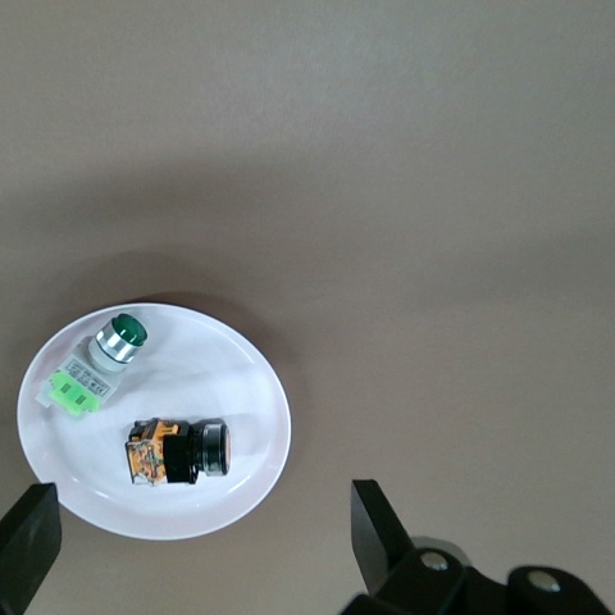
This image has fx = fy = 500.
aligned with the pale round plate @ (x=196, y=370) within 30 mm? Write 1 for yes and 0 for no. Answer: 1
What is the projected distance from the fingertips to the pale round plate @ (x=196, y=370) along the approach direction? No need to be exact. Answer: ~17 cm
